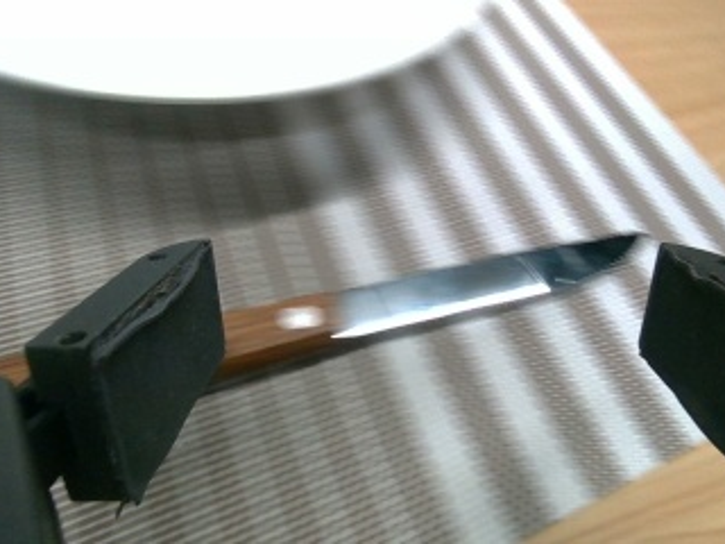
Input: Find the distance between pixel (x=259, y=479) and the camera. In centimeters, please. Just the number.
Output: 11.1
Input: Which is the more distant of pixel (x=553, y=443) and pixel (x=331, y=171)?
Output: pixel (x=331, y=171)
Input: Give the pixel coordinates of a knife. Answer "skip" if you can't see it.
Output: (x=420, y=298)
